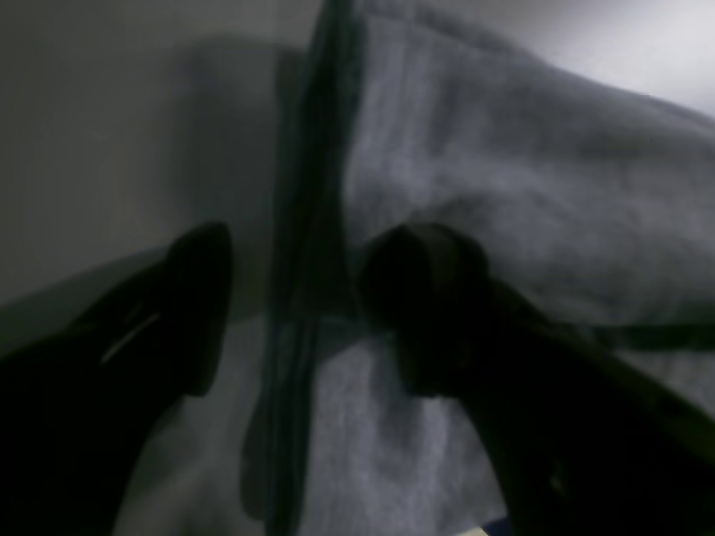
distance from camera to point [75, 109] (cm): 10.8
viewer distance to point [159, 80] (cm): 11.6
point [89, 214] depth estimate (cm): 11.0
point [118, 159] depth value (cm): 11.2
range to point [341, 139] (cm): 11.6
